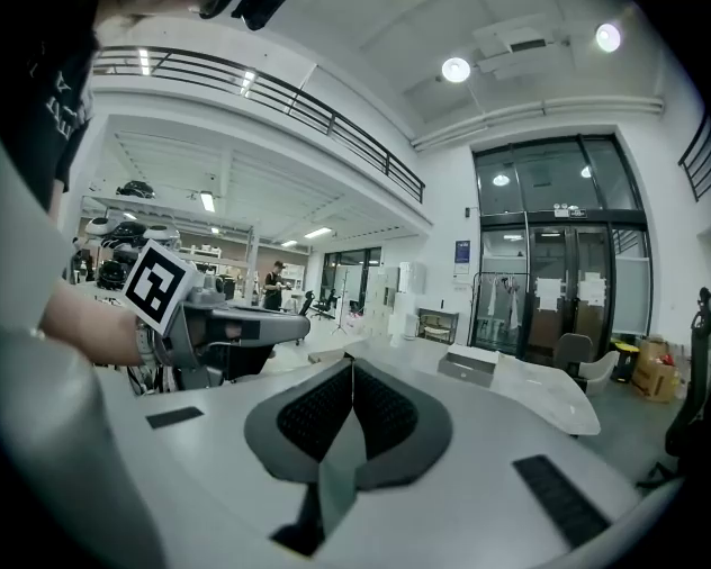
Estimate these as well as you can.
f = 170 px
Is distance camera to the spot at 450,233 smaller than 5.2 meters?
yep
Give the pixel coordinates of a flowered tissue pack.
no flowered tissue pack visible
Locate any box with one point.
470,363
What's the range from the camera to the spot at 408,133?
~3.22 meters
